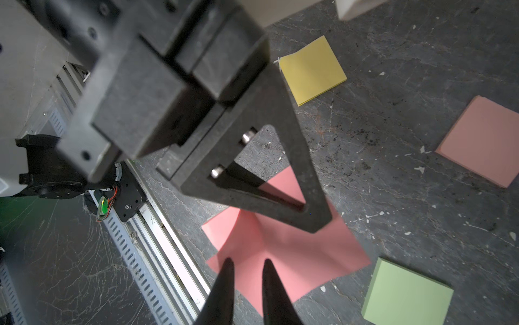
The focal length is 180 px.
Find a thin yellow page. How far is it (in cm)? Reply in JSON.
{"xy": [310, 68], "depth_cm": 28.5}
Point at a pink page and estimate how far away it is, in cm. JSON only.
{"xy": [312, 259], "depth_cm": 11.0}
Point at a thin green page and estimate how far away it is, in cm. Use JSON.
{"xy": [406, 299], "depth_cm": 23.2}
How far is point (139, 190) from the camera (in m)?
0.365
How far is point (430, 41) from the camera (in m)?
0.248
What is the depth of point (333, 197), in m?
0.270
